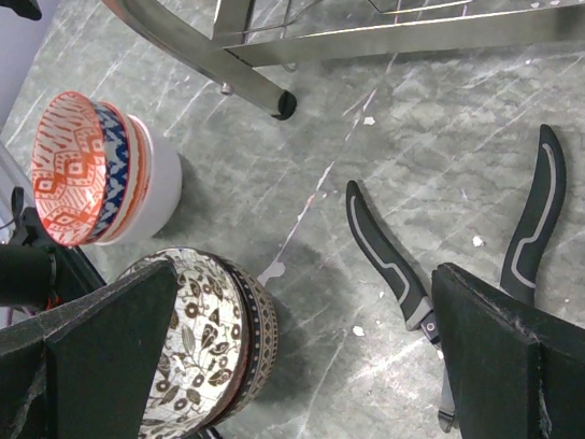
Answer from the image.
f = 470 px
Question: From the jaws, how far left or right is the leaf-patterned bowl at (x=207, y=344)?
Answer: 61 millimeters to the left

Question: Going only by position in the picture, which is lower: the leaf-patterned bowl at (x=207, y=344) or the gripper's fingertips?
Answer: the leaf-patterned bowl at (x=207, y=344)

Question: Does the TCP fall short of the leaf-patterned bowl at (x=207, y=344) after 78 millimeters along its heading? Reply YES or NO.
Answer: NO

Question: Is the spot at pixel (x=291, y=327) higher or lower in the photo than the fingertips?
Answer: lower

